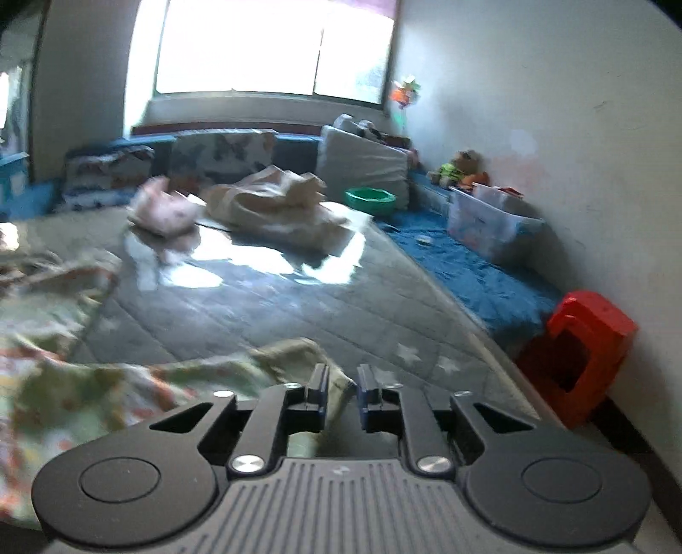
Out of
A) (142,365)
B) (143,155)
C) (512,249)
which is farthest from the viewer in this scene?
(143,155)

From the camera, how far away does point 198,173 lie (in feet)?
5.288

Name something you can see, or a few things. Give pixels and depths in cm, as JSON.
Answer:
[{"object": "folded pink cloth", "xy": [164, 210], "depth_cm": 39.8}]

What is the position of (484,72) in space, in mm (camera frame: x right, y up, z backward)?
(864, 1337, -1448)

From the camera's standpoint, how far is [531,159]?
1.293 m

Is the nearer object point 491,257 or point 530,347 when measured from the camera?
point 530,347

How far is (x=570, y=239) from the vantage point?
1.153 m

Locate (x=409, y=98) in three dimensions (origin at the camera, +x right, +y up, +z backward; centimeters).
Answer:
(48.2, 137.9, -193.2)

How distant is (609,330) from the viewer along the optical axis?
0.750m

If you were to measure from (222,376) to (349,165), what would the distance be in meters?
1.854

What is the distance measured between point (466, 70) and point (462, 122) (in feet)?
1.257

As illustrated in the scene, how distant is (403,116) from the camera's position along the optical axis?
235.0cm

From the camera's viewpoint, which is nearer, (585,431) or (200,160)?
(585,431)

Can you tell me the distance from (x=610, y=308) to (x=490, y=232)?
2.142 ft

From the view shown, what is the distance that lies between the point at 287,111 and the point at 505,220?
2.009 metres

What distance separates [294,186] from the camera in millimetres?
490

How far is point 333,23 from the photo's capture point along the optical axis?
2.120m

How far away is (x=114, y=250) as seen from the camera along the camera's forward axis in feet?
1.190
